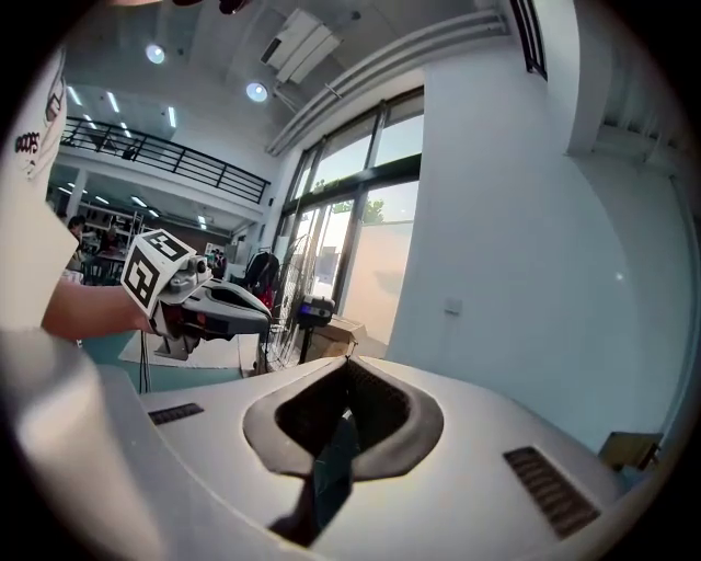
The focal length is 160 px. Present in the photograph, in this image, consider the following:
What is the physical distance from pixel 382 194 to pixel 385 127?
136.6cm

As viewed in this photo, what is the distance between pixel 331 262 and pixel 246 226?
3.761m

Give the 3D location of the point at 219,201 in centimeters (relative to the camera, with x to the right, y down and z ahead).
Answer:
(-328.7, -192.5, 329.7)

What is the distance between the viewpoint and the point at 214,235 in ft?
13.748

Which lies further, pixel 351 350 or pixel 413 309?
pixel 351 350

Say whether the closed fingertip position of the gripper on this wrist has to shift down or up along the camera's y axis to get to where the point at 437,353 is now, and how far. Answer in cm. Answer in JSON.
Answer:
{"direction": "down", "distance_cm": 42.4}

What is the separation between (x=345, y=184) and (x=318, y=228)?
823 millimetres

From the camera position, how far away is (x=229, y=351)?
175.3cm

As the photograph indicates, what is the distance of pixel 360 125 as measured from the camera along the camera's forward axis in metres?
2.531

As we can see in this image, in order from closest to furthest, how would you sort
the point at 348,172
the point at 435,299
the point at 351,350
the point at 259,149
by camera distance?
the point at 435,299, the point at 351,350, the point at 348,172, the point at 259,149

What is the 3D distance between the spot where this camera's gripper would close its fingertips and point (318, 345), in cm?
151.2

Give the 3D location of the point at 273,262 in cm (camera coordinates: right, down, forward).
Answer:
(-140.6, -27.8, 284.4)

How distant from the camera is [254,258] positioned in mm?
2783

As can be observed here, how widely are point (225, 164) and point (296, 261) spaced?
3.506 m

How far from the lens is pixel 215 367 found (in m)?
1.353

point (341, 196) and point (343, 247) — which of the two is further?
point (341, 196)

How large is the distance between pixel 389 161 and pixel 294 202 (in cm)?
234.4

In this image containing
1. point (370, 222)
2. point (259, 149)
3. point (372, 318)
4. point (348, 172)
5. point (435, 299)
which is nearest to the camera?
point (435, 299)

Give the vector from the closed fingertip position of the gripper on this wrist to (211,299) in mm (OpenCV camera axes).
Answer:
(-160, -26, 58)

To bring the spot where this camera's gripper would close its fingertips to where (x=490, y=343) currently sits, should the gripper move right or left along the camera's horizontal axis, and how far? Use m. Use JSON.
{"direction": "right", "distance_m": 0.792}

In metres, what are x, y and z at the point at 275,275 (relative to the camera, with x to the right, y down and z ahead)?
(-1.384, -0.039, 2.896)

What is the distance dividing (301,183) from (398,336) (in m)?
3.964

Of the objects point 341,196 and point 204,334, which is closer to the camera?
point 204,334

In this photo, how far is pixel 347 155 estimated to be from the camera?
8.381ft

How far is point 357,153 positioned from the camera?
2.375 meters

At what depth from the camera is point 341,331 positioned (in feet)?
4.717

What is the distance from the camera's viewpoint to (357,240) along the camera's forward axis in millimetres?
2055
